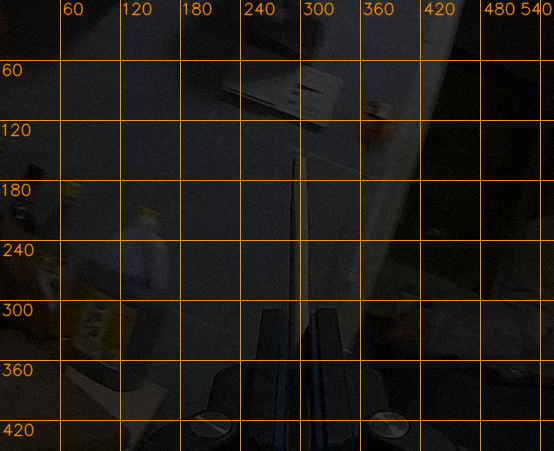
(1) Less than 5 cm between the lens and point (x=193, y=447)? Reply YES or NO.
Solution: NO
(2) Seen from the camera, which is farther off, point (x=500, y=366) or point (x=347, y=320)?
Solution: Point (x=500, y=366)
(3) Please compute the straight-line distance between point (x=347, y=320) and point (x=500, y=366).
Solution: 70.7 cm
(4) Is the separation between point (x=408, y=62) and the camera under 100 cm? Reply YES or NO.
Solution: YES
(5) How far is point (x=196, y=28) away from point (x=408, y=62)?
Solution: 35.4 cm
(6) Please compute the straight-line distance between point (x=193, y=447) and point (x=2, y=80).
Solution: 86.4 cm
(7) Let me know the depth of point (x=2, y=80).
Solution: 75.6 cm
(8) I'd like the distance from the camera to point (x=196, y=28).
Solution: 77.3 cm
